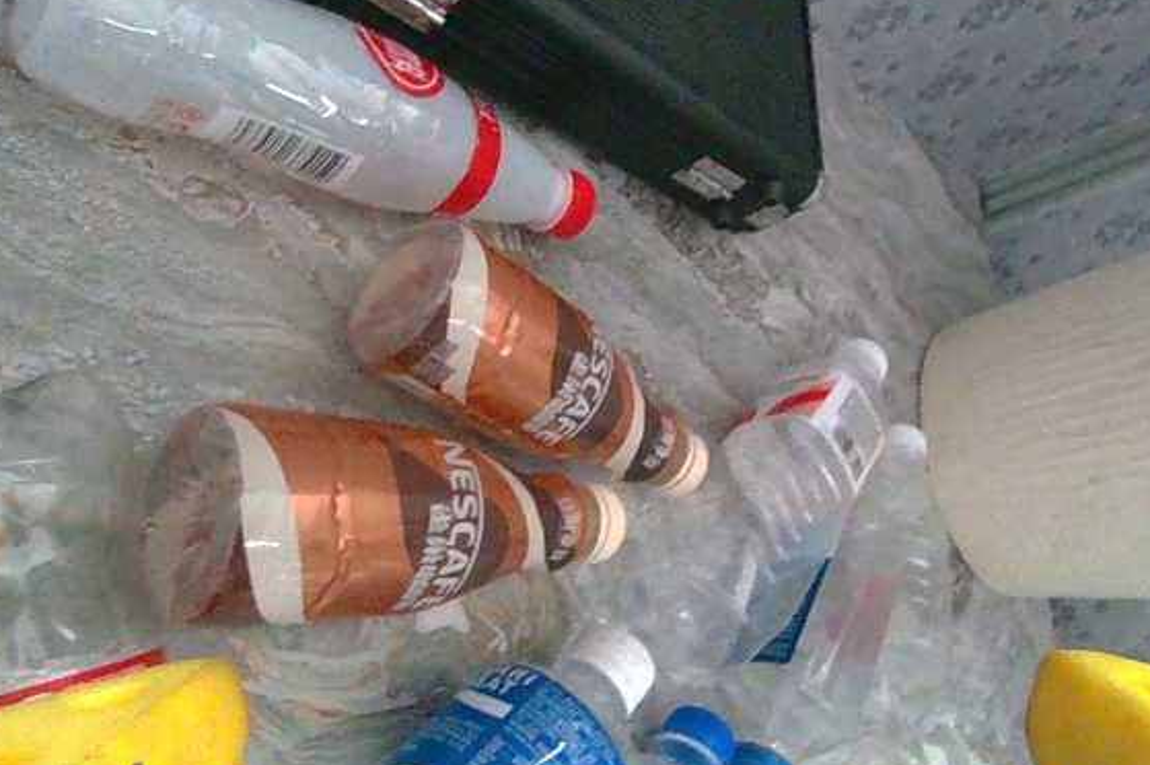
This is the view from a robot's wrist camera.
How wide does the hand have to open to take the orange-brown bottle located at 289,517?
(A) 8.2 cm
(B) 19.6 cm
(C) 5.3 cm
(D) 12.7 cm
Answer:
C
